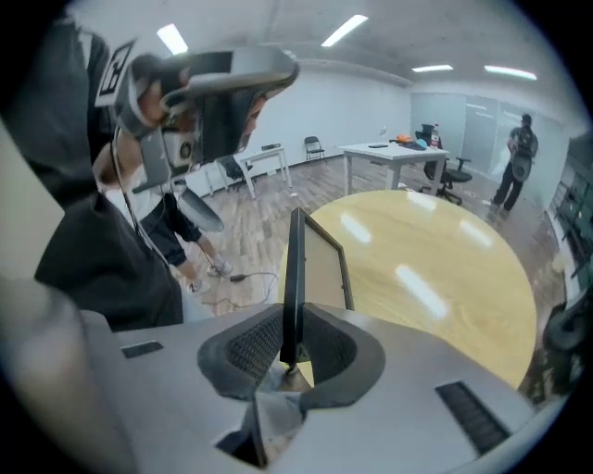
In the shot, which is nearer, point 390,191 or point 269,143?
point 390,191

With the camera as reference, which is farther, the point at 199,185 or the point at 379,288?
the point at 199,185

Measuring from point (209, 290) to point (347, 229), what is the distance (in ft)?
4.342

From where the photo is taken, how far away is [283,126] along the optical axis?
10.826 ft

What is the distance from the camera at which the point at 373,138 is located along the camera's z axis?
3.956m

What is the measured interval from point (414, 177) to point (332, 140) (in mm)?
2734

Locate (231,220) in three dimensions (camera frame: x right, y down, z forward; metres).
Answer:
(-0.989, -0.227, 2.082)

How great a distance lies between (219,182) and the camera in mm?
3566

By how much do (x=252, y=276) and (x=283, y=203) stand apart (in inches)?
53.08

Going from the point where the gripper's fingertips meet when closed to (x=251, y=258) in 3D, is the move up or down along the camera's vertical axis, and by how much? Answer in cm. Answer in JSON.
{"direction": "down", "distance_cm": 18.6}

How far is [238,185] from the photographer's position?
357.8cm

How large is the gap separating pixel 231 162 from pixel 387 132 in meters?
5.428

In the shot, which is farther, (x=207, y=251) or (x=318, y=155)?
(x=318, y=155)

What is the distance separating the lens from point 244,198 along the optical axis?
271.2cm

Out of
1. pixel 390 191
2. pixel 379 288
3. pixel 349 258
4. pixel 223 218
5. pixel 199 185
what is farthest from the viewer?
pixel 199 185

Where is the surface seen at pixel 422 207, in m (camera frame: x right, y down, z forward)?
(0.383, -0.082, 0.325)

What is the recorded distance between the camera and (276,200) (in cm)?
232.5

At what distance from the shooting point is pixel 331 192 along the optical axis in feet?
7.317

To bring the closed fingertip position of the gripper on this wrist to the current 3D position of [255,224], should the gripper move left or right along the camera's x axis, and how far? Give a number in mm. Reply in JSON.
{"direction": "left", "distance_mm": 521}

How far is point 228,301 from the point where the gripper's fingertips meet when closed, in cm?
117.5

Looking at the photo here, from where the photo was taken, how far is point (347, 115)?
3.394 meters

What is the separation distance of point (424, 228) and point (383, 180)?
102.94 inches

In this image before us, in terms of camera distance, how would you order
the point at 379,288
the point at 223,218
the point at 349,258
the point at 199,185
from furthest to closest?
the point at 199,185
the point at 223,218
the point at 349,258
the point at 379,288

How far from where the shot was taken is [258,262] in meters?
1.311

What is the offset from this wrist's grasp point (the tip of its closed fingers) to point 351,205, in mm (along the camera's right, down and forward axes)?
(183, -146, 299)

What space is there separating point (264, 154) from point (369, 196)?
2.316 metres

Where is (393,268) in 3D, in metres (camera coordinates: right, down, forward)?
(0.181, 0.060, 0.222)
